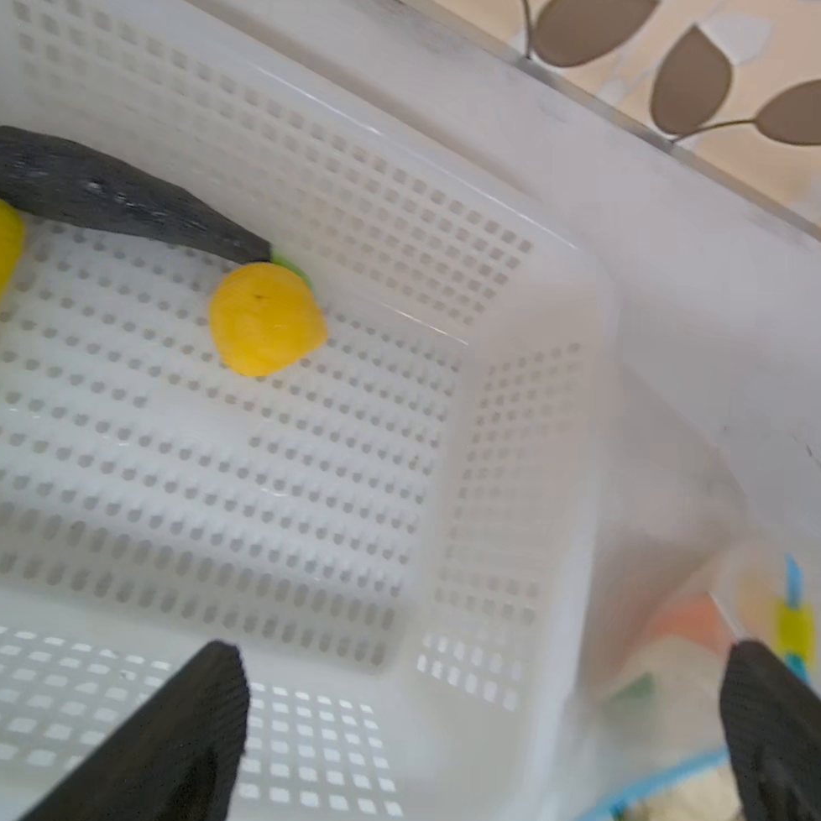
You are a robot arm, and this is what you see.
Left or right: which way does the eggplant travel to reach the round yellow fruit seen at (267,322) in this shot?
right
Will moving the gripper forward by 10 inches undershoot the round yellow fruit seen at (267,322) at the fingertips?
no
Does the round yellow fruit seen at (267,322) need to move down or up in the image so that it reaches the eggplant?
up
